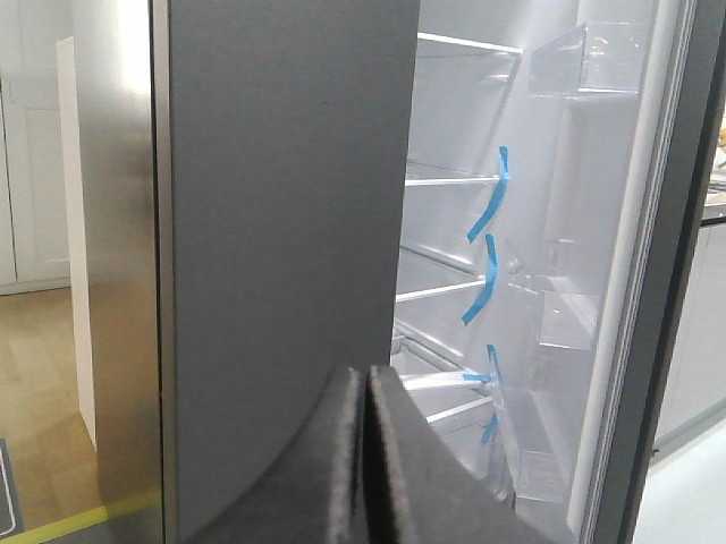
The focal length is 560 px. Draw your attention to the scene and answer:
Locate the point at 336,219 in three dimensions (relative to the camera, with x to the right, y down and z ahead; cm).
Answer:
(-3.4, -3.8, 69.2)

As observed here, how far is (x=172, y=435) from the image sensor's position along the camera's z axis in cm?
64.8

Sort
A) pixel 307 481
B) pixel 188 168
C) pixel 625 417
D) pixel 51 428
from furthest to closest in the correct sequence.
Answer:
1. pixel 51 428
2. pixel 625 417
3. pixel 188 168
4. pixel 307 481

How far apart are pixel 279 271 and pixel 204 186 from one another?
0.136 meters

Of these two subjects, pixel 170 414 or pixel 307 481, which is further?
pixel 170 414

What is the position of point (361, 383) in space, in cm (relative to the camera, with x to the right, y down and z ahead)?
(0.0, 2.7, 11.5)

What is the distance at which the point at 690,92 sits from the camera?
692 millimetres

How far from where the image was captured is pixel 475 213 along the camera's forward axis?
109.6 centimetres

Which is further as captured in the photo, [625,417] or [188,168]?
[625,417]

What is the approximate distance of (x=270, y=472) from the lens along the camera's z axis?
7.4 cm

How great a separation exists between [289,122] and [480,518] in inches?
23.67

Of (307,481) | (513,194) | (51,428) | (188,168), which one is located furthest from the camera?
(51,428)

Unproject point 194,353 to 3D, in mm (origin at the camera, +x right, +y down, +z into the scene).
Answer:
(-190, 116, 631)

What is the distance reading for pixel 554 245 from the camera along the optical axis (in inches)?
38.40

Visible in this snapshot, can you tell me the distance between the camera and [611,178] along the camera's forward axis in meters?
0.863

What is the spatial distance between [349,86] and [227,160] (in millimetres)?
170

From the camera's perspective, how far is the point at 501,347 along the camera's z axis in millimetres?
1084

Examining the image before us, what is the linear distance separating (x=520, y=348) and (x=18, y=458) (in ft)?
4.712

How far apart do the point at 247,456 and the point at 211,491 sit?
0.057 metres

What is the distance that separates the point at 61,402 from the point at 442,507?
2.136m

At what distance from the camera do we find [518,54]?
3.299 feet

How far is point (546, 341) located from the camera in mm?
862

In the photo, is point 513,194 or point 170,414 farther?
point 513,194
